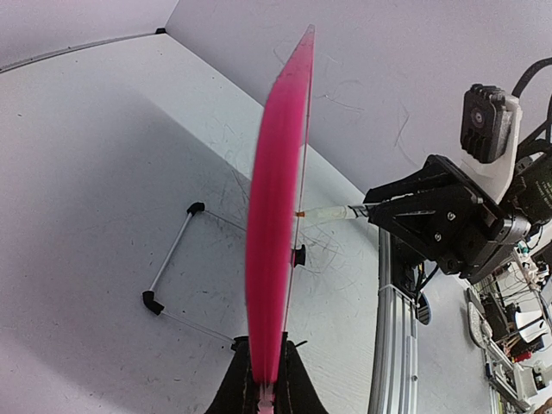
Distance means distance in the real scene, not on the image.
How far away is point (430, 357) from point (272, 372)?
0.587m

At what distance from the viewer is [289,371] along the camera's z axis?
0.072 metres

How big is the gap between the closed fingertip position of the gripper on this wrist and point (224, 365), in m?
0.209

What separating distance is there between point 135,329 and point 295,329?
0.641 feet

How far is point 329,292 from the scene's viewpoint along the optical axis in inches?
16.64

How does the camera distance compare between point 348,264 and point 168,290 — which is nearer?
point 168,290

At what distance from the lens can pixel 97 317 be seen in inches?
8.54

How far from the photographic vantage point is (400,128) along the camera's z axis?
637 millimetres

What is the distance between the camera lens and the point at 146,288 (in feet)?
0.870

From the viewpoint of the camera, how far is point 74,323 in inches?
7.90

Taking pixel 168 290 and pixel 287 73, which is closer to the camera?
pixel 287 73

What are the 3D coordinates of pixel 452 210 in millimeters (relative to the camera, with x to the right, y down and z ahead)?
(135, 7, 188)

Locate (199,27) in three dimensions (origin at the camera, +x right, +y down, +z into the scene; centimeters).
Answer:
(-17.3, -43.9, 63.6)

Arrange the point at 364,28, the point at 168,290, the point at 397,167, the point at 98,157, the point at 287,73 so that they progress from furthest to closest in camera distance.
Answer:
the point at 397,167 > the point at 364,28 > the point at 98,157 > the point at 168,290 > the point at 287,73

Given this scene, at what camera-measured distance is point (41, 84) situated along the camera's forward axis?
313 mm

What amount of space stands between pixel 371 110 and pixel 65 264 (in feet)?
2.142

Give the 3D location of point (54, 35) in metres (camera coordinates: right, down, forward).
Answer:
(-0.373, -0.289, 0.360)

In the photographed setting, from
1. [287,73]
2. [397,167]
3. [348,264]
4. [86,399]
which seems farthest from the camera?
[397,167]

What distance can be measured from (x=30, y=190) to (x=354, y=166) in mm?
677

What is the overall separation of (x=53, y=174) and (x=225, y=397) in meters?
0.314

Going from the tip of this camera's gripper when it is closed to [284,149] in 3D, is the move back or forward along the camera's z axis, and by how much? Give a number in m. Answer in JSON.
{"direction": "back", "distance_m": 0.050}

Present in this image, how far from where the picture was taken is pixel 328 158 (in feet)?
2.386

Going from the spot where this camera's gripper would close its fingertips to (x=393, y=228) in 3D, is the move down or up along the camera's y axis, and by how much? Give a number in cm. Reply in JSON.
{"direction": "up", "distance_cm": 3.1}

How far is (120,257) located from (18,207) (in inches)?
4.76

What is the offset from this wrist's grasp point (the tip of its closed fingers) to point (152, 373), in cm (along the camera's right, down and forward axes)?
(-10.4, 10.1, 12.3)

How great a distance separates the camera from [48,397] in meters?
0.149

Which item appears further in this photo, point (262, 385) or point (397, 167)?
point (397, 167)
